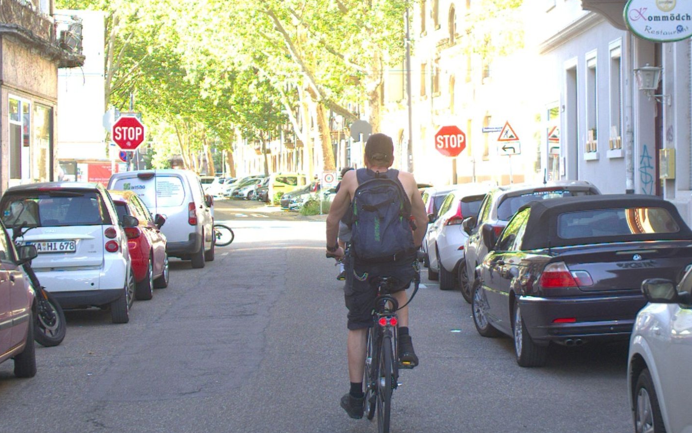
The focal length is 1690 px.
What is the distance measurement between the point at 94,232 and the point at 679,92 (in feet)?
38.3

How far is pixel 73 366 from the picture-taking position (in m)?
14.2

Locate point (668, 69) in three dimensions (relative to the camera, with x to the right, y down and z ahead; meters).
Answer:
(4.93, -2.23, 25.81)

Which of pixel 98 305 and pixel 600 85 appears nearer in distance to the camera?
pixel 98 305

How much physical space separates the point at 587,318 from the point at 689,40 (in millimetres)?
10687

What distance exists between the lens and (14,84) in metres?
34.1

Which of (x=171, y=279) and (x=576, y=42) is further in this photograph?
(x=576, y=42)

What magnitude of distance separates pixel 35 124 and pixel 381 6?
1282 inches

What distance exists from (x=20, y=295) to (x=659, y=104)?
731 inches

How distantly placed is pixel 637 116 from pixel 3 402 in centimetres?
2057

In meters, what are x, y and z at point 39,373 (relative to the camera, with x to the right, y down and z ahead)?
(-2.40, 1.22, 13.22)

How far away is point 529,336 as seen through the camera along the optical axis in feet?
45.8

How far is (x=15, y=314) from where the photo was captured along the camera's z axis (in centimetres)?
1155

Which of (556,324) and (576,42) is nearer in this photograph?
(556,324)

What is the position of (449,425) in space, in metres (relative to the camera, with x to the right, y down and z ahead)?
(0.65, 1.30, 10.54)

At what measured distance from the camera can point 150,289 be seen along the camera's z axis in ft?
71.3

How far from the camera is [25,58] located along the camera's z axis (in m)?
34.8

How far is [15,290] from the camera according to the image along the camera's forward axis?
11574mm

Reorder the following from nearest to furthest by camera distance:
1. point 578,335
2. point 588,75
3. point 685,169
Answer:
point 578,335, point 685,169, point 588,75

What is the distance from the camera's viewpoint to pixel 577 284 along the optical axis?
13.1 metres

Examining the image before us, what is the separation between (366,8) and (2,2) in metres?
35.5

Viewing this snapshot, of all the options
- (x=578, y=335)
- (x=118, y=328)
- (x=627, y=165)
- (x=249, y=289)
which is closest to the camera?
(x=578, y=335)

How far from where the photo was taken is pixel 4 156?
33.3m
